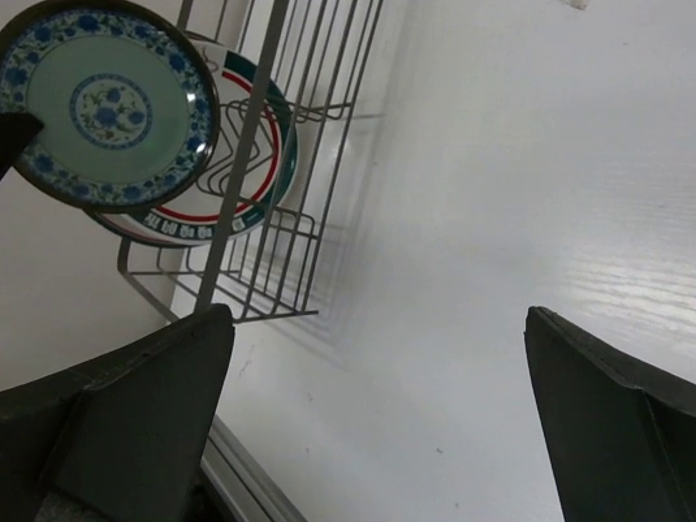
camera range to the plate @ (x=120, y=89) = 37.1 centimetres
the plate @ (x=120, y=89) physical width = 13.1 centimetres
